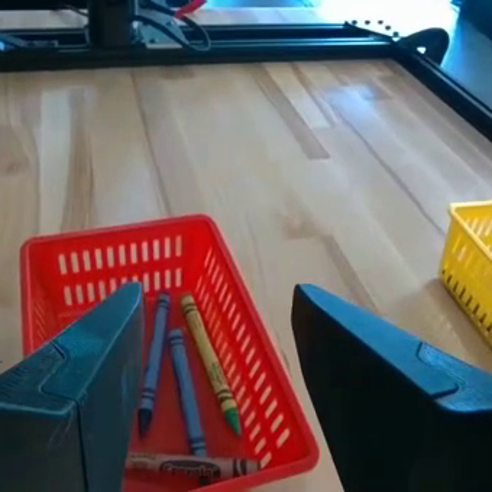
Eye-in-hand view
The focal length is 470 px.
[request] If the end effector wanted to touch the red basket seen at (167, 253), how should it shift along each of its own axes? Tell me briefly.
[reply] You'd move 2 cm left, 6 cm down and 17 cm forward.
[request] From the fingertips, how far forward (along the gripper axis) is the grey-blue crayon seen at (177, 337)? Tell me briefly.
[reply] Looks like 14 cm.
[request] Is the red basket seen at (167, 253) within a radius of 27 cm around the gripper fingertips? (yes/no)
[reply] yes
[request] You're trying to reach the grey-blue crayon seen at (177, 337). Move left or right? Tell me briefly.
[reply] I'd say left.
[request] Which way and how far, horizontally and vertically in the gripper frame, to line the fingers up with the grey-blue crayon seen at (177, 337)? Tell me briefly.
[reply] Go 2 cm left and 10 cm down.
